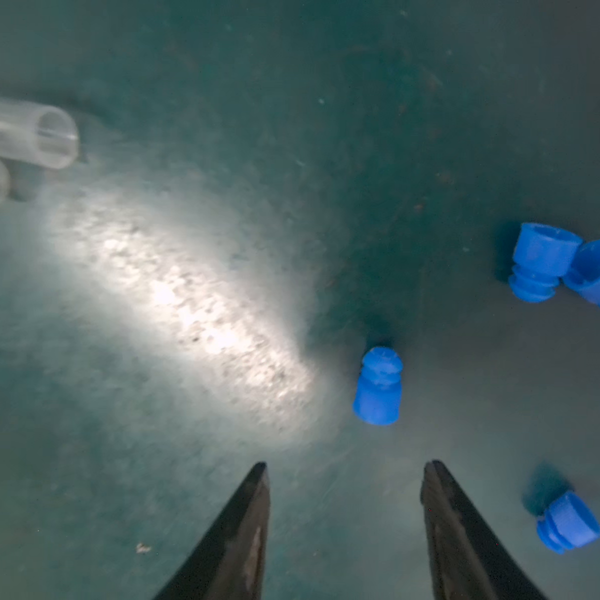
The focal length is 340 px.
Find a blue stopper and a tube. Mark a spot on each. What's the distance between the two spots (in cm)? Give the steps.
Blue stopper: at (378, 384), depth ≈ 11.1 cm
Tube: at (28, 132), depth ≈ 9.9 cm
Difference across the image ≈ 12.8 cm
Depth difference = 11.1 - 9.9 = 1.2 cm
Straight-line distance = √(difference across the image² + depth difference²) = √(12.8² + 1.2²) = 12.9 cm
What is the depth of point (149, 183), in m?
0.105
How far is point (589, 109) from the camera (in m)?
0.098
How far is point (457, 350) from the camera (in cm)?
12.1
